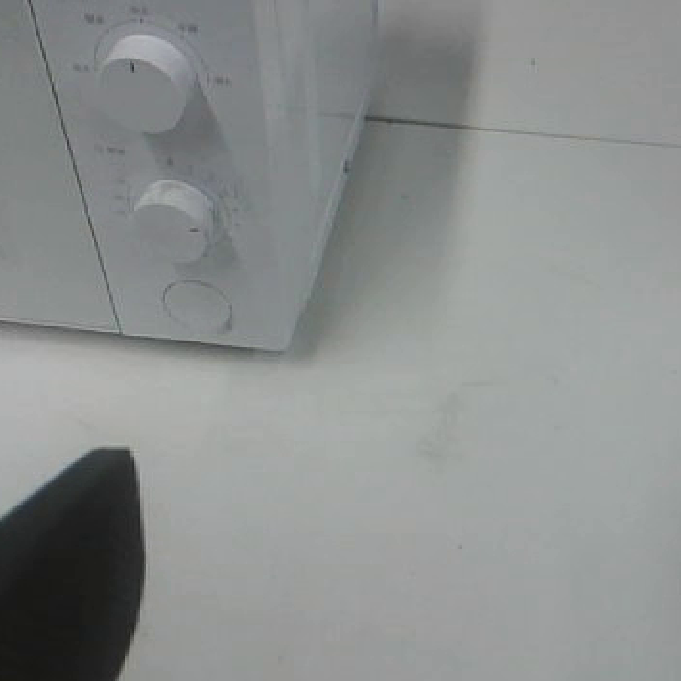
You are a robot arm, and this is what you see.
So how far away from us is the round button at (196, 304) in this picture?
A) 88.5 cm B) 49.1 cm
B
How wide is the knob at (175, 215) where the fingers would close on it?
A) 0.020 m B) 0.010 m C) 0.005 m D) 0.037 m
D
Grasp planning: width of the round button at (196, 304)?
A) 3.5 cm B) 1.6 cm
A
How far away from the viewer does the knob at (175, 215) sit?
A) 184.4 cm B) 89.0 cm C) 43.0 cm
C
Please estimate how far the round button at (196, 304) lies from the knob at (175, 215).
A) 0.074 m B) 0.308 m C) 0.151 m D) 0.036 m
A
